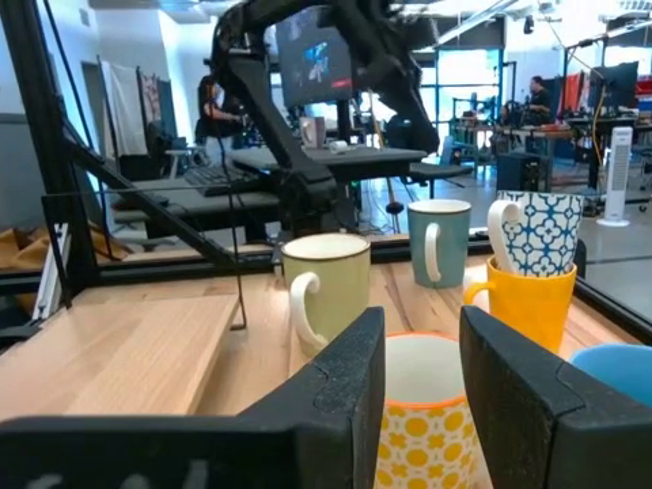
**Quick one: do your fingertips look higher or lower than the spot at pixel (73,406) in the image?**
higher

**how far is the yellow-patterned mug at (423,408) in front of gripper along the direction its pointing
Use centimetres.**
9.1 cm

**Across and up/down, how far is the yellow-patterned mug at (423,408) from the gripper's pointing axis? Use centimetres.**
0.9 cm right; 10.5 cm down

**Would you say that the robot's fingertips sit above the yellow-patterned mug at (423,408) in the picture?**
yes

